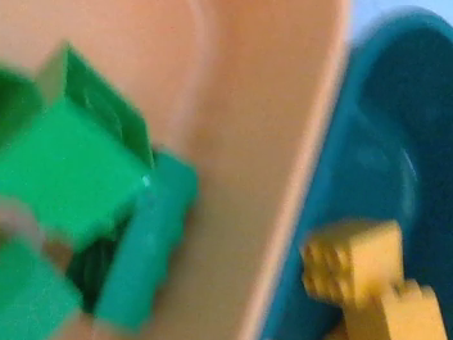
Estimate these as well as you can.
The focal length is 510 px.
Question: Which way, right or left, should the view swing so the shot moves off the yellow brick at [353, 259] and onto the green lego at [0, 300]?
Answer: left

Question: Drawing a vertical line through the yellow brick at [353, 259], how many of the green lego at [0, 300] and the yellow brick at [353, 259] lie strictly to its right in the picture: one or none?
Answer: none

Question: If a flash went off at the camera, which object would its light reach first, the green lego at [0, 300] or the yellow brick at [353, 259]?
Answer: the green lego

